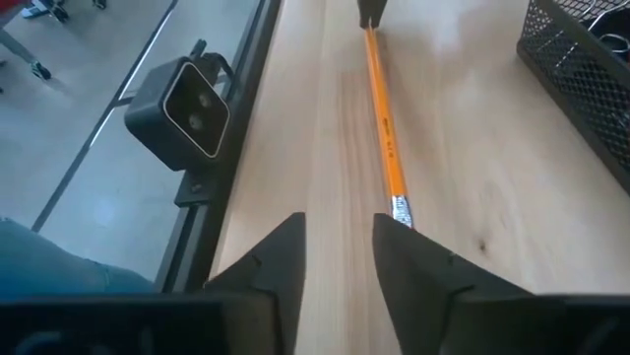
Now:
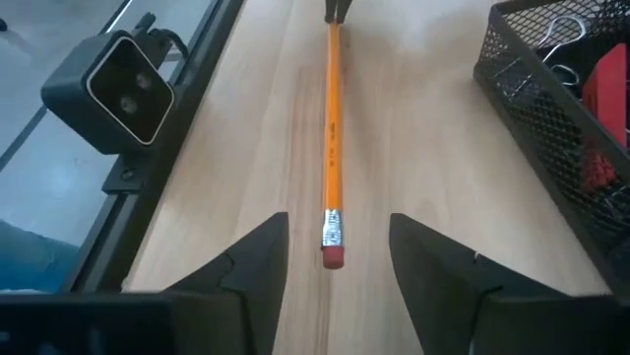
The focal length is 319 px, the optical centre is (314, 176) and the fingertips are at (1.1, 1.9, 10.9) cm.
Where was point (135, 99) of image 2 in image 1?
[200, 117]
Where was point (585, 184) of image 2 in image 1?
out of view
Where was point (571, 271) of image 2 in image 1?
out of view
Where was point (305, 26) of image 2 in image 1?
[340, 33]
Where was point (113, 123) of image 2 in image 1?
[185, 140]
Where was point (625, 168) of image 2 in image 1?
out of view
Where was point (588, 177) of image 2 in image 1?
out of view
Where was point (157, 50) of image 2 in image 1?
[211, 73]
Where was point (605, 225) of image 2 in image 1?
out of view
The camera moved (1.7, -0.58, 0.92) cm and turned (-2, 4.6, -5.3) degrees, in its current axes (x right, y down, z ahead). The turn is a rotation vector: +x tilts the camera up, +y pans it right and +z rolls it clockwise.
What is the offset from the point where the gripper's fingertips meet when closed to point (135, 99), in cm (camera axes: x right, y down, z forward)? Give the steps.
Same point in image 1: (200, 117)
Lens distortion: small
Without the rotation = (200, 117) rotated by (2, -4.6, 5.3) degrees = (176, 91)
Shift in x = 176 - 135 = 41 px
Pixels from centre = 176 - 314 = -138 px
Depth = (focal length * move right - pixels from centre * move ahead) / shift = (319 * 1.7 - (-138) * 0.92) / 41 = (542.3 - (-126.96)) / 41 = 669.26 / 41 = 16.3 cm
Right of the camera = (x - centre x) * depth / focal length = (135 - 314) * 16.3 / 319 = -9.1 cm
Down from the camera = (y - centre y) * depth / focal length = (99 - 176) * 16.3 / 319 = -3.9 cm
From the fingertips = (right, down, depth) - fingertips = (-9.1, -3.9, 16.3) - (1.1, 1.9, 10.9) = (-10.2, -5.8, 5.4) cm
If I closed now, would that point be between the fingertips? no
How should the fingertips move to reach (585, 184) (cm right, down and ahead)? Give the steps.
Same point in image 1: out of view, so can't triangulate
Estimated depth: about 11.1 cm
Right of the camera: about 9.6 cm
Down from the camera: about 0.3 cm
From the fingertips = (right, down, depth) - fingertips = (9.6, 0.3, 11.1) - (1.1, 1.9, 10.9) = (8.5, -1.6, 0.2) cm
If I closed now, would that point be between the fingertips? no
